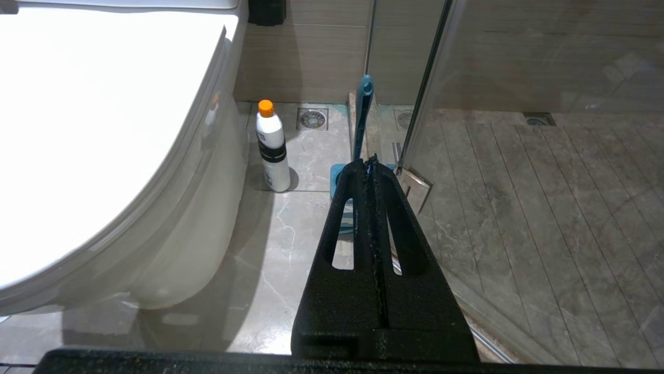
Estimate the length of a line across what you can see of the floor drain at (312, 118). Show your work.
Real size: about 9.3 cm
Edges: (298, 118), (326, 119)
Size in pixels = sqrt((326 - 298)^2 + (119 - 118)^2) = 28 px
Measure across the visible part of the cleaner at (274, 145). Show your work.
Real size: about 6.0 cm
Edges: (259, 147), (284, 144)
Size in pixels = sqrt((284 - 259)^2 + (147 - 144)^2) = 25 px
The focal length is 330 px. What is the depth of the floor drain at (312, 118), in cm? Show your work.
Distance = focal length * real size / size in pixels = 330 * 9.3 / 28 = 109.6 cm
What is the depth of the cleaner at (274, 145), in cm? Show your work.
Distance = focal length * real size / size in pixels = 330 * 6.0 / 25 = 79.2 cm
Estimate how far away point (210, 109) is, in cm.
51.5
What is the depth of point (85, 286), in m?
0.367
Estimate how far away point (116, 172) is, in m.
0.381
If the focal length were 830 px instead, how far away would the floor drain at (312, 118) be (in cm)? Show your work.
Distance = focal length * real size / size in pixels = 830 * 9.3 / 28 = 275.7 cm
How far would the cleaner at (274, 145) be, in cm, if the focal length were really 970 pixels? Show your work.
Distance = focal length * real size / size in pixels = 970 * 6.0 / 25 = 232.8 cm
